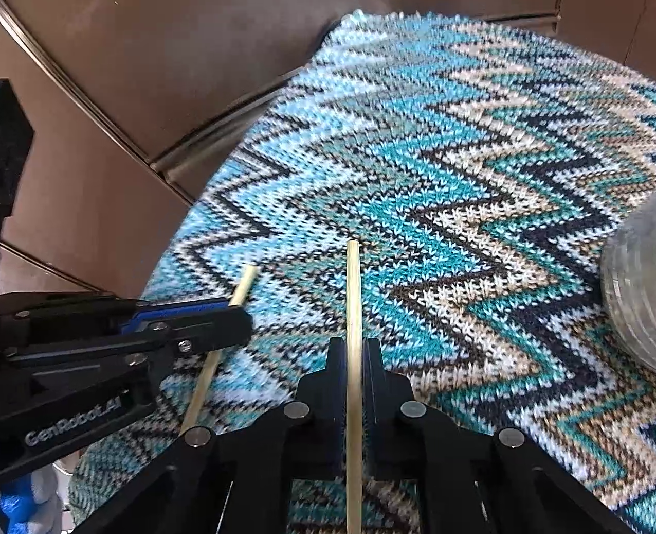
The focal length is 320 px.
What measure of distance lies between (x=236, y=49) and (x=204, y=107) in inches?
2.70

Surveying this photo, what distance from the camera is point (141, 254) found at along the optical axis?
41.6 cm

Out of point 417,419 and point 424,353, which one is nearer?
point 417,419

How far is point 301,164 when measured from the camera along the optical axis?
176 millimetres

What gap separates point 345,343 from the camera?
11.7 centimetres

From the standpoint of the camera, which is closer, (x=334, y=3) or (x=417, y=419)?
(x=417, y=419)

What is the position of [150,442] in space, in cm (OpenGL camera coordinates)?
(-10.4, -9.9, -14.1)

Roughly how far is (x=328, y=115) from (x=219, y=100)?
15.6 centimetres

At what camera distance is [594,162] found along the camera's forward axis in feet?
0.401

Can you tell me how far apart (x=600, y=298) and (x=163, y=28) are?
349 millimetres

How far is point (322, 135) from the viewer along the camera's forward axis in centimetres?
18.0

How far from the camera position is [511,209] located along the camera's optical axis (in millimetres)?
130

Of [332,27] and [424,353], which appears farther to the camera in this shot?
[332,27]

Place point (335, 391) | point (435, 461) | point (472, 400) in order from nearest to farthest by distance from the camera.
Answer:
point (435, 461)
point (335, 391)
point (472, 400)

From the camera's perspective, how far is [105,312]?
12.0cm

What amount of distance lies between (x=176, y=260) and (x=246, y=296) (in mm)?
60

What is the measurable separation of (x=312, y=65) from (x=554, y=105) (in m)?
0.181

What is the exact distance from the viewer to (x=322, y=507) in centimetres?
10.8

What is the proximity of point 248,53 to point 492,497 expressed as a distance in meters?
0.333

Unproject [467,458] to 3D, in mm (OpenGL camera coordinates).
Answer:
(31, -44, -58)

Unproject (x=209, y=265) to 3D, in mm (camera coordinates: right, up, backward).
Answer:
(-66, 1, -168)

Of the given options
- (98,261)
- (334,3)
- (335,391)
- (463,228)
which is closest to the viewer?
(335,391)

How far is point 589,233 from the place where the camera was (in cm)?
11.3
